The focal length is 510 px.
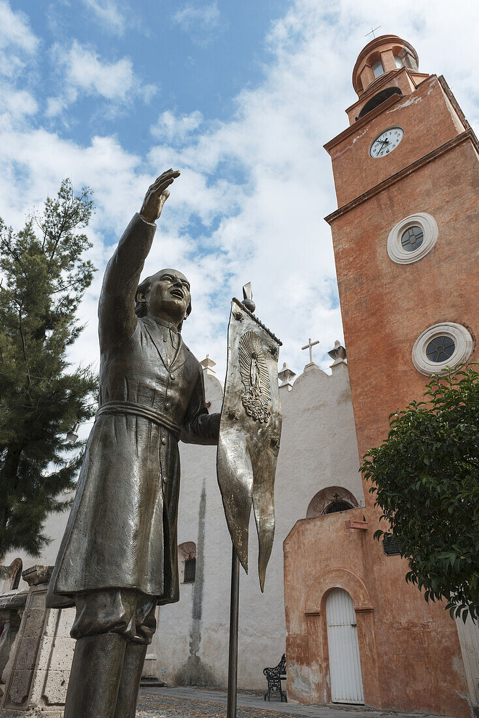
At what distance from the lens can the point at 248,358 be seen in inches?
106

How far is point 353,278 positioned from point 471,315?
3.26 metres

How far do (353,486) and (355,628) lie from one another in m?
3.72

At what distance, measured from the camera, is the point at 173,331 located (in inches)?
110

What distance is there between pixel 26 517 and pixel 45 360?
3.06 metres

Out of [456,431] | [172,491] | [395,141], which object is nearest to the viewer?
[172,491]

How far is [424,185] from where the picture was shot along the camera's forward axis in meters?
12.0

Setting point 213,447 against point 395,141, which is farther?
point 213,447

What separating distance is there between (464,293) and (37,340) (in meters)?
8.87

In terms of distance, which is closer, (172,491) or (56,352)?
(172,491)

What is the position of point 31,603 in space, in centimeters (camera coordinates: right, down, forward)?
(-170, 200, 417)

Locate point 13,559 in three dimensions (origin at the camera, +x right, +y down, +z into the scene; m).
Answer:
(-9.89, 8.77, 22.30)

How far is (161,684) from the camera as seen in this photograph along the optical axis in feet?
46.5

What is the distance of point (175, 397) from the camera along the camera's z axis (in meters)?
2.51

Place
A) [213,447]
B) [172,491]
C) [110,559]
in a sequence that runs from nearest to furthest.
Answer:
[110,559] → [172,491] → [213,447]

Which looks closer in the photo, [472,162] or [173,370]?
[173,370]

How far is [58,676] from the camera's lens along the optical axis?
3.86 m

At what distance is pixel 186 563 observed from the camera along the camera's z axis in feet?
52.0

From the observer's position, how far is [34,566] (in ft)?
14.6

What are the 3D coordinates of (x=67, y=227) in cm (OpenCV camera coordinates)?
(-425, -325, 1260)

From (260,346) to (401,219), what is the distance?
10522 millimetres

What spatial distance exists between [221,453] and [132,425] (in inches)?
17.3

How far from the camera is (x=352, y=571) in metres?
9.41
